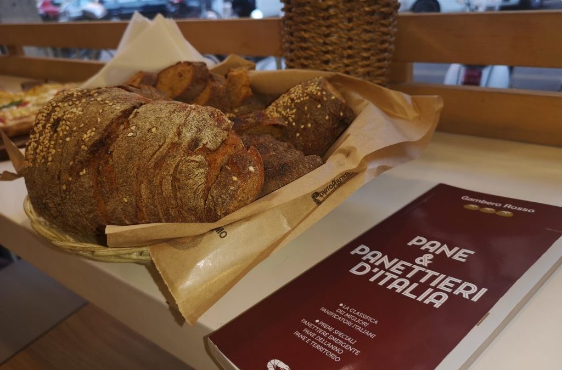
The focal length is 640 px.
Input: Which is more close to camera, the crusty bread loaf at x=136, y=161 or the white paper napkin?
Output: crusty bread loaf
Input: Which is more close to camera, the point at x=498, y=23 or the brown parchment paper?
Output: brown parchment paper
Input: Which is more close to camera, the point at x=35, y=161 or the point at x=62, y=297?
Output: point at x=35, y=161
